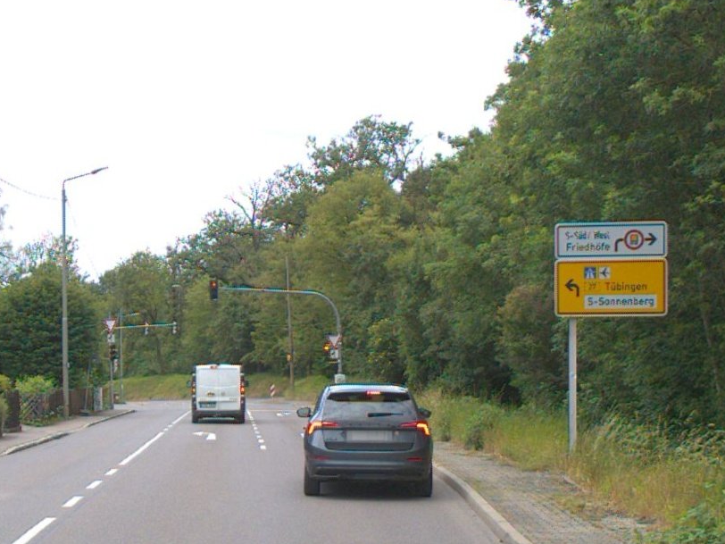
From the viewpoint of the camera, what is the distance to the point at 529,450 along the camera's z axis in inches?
984

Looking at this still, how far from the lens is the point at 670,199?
28709mm

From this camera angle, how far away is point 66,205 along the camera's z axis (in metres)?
54.5

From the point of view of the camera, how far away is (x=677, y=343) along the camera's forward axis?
3089 centimetres

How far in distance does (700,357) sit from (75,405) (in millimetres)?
33869

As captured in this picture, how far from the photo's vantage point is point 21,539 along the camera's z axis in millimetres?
14190

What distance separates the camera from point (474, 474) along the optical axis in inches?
909

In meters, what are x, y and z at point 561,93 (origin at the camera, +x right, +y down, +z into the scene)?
(3.74, -3.23, 28.36)

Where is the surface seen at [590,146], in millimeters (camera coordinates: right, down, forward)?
(4362, -2273, 28745)

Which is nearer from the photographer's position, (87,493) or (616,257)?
(87,493)

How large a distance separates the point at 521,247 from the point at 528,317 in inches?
647

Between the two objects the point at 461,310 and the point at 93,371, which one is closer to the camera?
the point at 461,310

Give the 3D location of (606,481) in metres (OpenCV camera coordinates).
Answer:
(3.17, 2.62, 19.21)

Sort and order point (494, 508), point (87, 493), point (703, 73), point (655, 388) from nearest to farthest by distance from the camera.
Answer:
1. point (494, 508)
2. point (87, 493)
3. point (703, 73)
4. point (655, 388)

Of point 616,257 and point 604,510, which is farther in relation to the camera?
point 616,257

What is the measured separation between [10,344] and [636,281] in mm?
41336

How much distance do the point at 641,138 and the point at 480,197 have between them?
23.6m

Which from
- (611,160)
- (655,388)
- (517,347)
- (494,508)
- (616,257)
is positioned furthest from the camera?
(517,347)

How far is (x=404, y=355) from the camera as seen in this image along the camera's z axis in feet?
244

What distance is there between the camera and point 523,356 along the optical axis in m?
44.6

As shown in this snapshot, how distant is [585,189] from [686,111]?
7.25 ft

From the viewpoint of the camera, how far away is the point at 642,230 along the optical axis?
90.2ft

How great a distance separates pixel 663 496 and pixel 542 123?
14.6m
